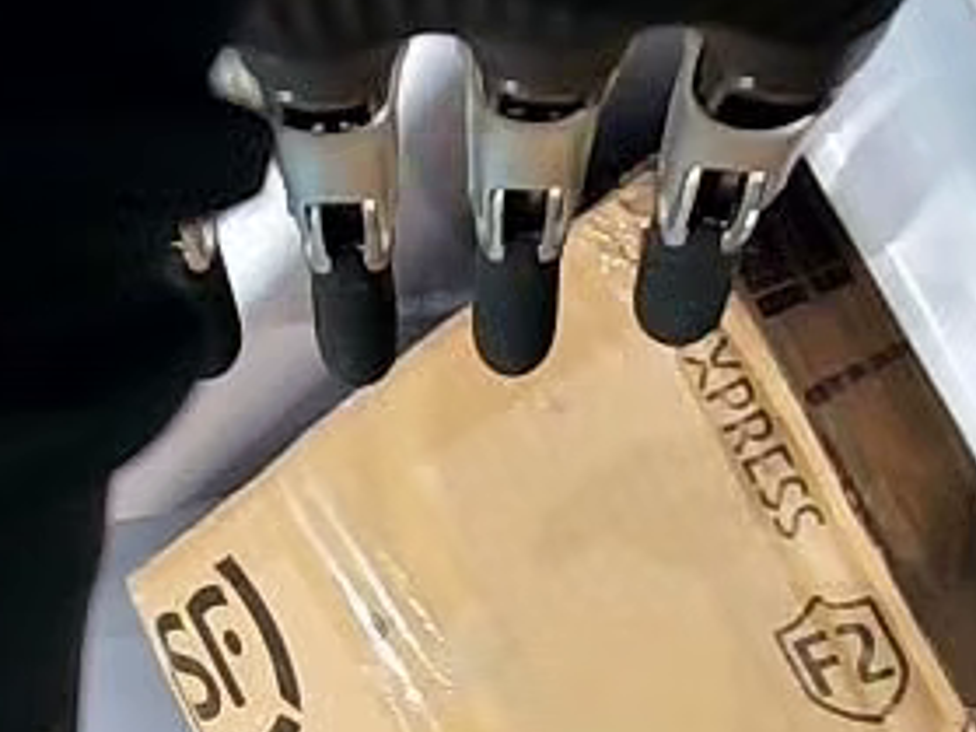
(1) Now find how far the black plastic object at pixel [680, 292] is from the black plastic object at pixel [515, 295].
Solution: 2.4 centimeters.
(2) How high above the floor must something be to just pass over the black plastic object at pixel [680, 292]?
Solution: 51.5 centimeters.
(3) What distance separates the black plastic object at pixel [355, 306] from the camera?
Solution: 16.4 centimeters.
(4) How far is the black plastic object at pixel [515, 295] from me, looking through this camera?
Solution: 16.7 centimeters.
